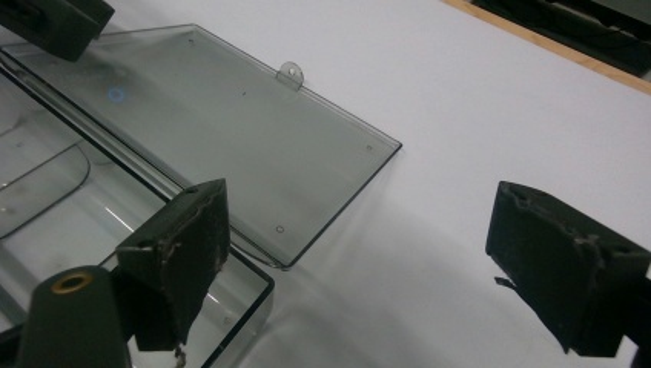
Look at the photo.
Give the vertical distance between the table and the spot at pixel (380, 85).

0.0 cm

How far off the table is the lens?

16.0 cm

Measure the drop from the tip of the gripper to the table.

6.5 cm

